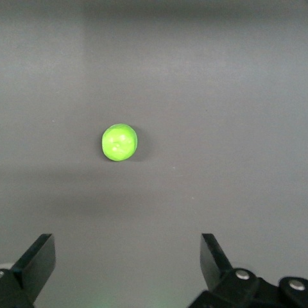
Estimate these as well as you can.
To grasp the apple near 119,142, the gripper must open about 7 cm.
